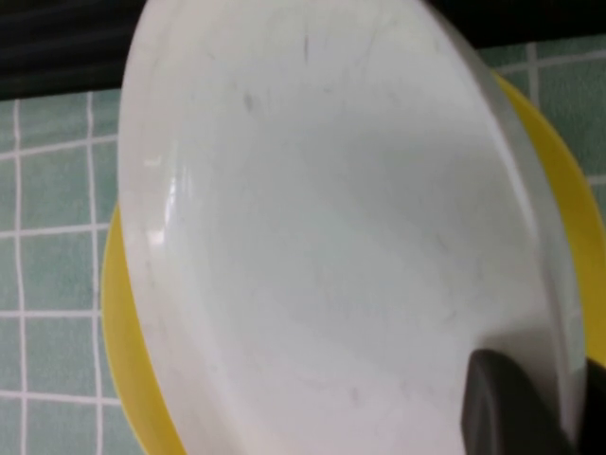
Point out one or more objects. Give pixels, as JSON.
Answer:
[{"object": "yellow plate", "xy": [124, 323]}]

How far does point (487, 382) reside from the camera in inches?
3.90

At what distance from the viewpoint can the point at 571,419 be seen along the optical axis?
105 mm

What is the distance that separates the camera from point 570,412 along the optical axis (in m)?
0.101

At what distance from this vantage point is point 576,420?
3.83 inches

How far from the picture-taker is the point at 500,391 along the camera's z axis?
3.72 inches

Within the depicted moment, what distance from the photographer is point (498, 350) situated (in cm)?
11.4

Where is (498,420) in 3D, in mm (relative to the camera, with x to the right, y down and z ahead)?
(31, 28, 87)

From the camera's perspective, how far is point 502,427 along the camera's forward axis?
8.4cm

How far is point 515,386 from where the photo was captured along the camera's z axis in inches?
3.79
